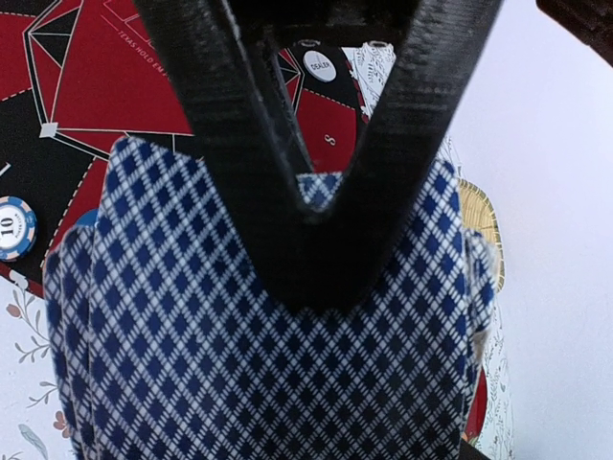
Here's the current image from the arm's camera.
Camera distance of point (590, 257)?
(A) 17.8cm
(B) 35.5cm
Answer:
(B) 35.5cm
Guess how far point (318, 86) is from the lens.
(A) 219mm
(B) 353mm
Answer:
(B) 353mm
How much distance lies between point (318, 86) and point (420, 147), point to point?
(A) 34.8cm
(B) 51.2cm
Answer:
(A) 34.8cm
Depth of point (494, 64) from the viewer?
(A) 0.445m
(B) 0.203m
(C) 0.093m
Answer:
(A) 0.445m
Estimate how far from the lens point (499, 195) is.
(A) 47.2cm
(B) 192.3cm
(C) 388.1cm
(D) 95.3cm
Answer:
(A) 47.2cm
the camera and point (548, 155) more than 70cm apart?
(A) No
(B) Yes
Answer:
(A) No
